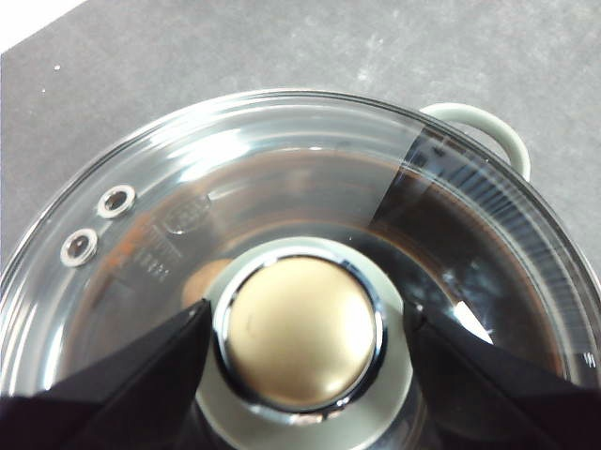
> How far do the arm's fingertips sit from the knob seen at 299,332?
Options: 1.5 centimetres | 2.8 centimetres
1.5 centimetres
